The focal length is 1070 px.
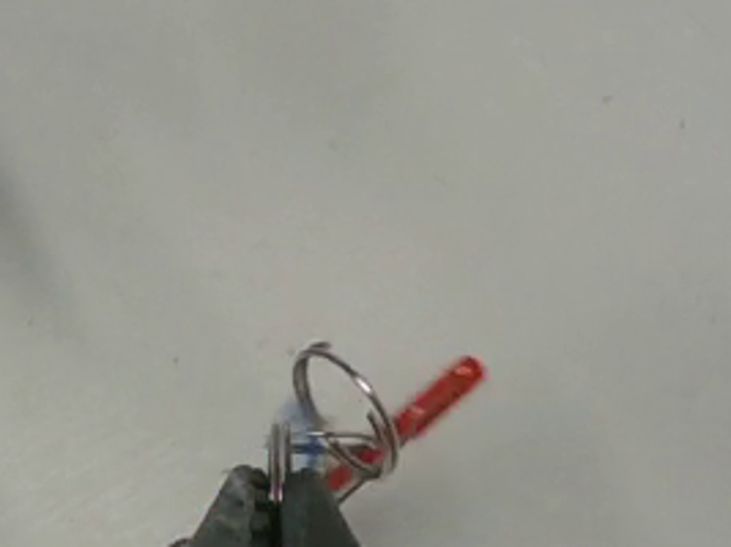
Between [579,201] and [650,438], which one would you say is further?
[579,201]

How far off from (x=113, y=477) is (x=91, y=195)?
0.349ft

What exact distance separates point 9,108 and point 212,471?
0.166 m

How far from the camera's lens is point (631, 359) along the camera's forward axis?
13.38 inches

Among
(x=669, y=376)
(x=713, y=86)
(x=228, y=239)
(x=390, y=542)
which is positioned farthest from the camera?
(x=713, y=86)

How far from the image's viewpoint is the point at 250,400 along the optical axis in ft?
1.102

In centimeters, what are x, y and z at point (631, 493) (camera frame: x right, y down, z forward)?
(7.9, 6.6, 31.8)

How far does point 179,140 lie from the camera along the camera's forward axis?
386 mm

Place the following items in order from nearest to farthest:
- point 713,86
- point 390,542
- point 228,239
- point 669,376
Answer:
point 390,542, point 669,376, point 228,239, point 713,86

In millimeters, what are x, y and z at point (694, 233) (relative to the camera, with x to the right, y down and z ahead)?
(108, -12, 361)

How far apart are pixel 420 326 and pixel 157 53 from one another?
15.1 centimetres

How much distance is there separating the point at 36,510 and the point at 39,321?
0.217ft

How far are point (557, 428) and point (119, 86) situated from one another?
20.4 centimetres

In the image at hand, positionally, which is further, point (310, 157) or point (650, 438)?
point (310, 157)

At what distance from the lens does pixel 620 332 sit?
13.56 inches

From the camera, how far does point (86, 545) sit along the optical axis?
0.313 m

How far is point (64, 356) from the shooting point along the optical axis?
1.131 ft

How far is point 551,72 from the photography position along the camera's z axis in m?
0.396

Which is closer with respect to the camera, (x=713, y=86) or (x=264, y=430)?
(x=264, y=430)

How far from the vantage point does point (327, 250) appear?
1.188 feet

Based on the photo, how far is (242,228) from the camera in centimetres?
36.7

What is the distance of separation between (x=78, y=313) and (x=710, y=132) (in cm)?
22.5

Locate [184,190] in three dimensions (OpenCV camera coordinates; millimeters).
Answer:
(-64, -29, 376)
